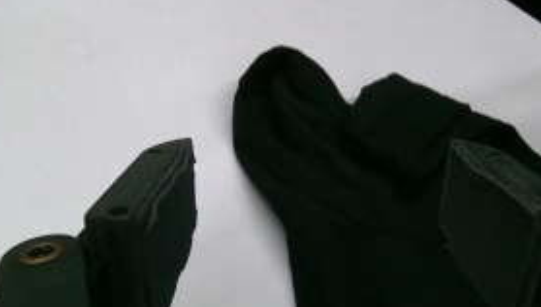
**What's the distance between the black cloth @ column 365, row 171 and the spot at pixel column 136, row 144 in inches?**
5.0 inches

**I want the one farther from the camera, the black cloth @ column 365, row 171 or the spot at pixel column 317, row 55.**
The spot at pixel column 317, row 55

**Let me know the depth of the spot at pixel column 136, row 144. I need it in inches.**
9.1 inches

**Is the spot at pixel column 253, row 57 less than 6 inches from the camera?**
No

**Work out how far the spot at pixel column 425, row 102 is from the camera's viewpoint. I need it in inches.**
10.3 inches

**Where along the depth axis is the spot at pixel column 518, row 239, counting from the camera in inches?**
2.7 inches

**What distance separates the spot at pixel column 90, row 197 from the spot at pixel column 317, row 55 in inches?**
7.5 inches

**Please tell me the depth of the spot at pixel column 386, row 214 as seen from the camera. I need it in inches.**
8.6 inches

